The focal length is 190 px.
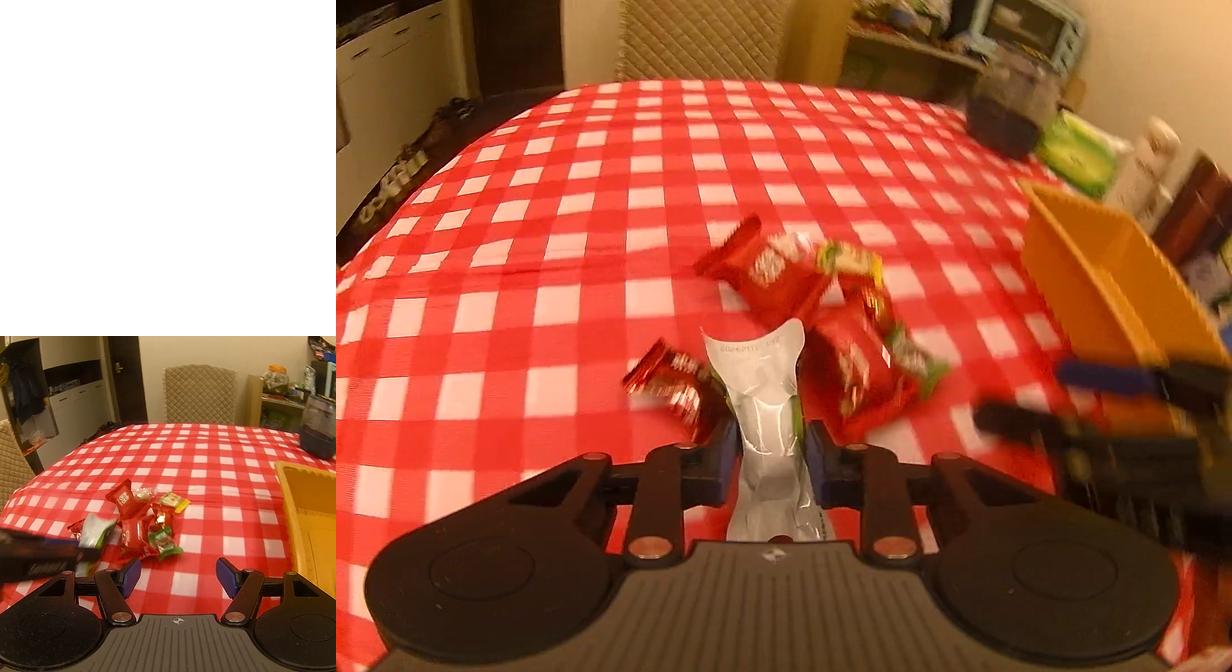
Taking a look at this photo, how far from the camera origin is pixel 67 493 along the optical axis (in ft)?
1.139

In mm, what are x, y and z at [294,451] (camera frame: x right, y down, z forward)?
(319, -138, 403)

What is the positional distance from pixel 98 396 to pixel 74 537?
2911mm

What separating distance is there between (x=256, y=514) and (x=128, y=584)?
225mm

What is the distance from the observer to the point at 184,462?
388mm

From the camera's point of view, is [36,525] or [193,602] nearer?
[193,602]

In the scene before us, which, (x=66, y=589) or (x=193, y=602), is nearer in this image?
(x=66, y=589)

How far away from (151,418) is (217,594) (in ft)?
4.664

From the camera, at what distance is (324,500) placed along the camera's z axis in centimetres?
23.4

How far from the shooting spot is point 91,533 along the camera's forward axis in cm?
22.1

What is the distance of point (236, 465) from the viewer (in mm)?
368

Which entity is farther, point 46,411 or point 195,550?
point 46,411

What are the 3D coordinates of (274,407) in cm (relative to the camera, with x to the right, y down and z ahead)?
(72.4, -68.2, 107.2)

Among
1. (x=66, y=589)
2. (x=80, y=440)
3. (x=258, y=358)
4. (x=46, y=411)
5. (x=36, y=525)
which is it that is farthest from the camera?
(x=80, y=440)

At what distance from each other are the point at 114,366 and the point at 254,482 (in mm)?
3203

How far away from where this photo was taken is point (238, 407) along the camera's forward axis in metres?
1.146

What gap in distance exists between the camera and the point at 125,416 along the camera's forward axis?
3023 millimetres

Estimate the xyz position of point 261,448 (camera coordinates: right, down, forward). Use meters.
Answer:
(0.223, -0.138, 0.416)

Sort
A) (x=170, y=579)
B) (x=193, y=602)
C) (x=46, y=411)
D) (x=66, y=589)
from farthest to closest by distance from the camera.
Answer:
1. (x=46, y=411)
2. (x=170, y=579)
3. (x=193, y=602)
4. (x=66, y=589)

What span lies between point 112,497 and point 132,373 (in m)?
3.037

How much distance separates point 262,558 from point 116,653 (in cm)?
21.3

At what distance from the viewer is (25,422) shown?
1.663 metres

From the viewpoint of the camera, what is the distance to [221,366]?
1001 mm
